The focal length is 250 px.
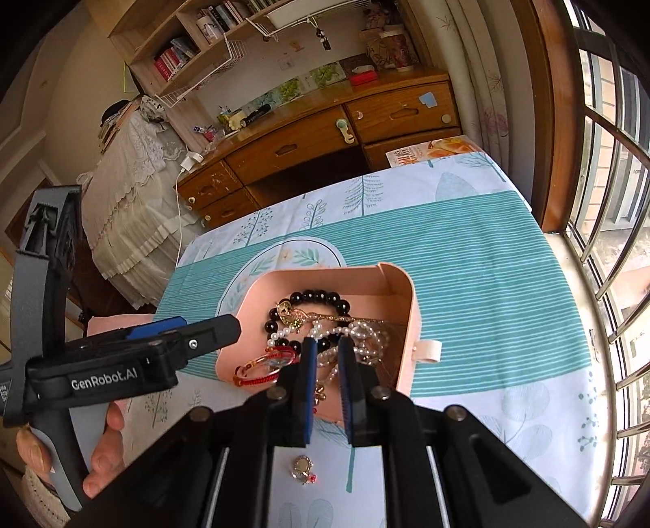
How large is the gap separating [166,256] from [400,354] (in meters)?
1.44

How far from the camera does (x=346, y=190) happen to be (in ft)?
1.27

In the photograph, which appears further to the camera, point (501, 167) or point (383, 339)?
point (501, 167)

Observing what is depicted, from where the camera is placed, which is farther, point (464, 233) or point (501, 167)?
point (501, 167)

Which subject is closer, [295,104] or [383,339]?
[383,339]

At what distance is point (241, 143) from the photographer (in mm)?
764

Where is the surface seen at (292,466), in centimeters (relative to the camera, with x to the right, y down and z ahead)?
(-3.0, 16.5, 17.4)

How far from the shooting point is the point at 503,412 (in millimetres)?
131

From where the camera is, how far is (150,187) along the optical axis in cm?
96.9

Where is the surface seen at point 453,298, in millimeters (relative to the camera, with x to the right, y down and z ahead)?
(117, 17, 206)

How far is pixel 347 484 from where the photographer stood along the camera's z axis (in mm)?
148

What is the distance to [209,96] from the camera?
1006 millimetres

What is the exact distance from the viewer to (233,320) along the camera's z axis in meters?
0.14

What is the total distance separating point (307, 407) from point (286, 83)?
1.39 metres

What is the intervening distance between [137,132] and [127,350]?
136.8 centimetres

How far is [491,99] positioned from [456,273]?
2.172 feet

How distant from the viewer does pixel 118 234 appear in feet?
3.75

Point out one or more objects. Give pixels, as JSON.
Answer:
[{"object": "small ring", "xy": [320, 395]}]
